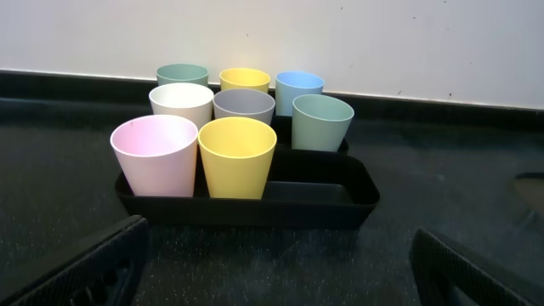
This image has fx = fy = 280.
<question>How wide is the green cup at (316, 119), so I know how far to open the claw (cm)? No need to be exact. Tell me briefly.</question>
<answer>Just about 7cm.</answer>
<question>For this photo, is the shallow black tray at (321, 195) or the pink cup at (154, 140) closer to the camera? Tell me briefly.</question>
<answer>the pink cup</answer>
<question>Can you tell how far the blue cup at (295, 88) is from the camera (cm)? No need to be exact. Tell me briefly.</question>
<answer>Roughly 39cm from the viewpoint.</answer>
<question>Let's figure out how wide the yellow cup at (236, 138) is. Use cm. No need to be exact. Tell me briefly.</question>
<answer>Maybe 6cm.</answer>
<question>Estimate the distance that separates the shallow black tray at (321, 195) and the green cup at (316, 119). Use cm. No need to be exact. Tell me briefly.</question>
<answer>approx 9cm</answer>
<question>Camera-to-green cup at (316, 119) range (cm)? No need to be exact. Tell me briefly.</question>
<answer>31cm from the camera.</answer>
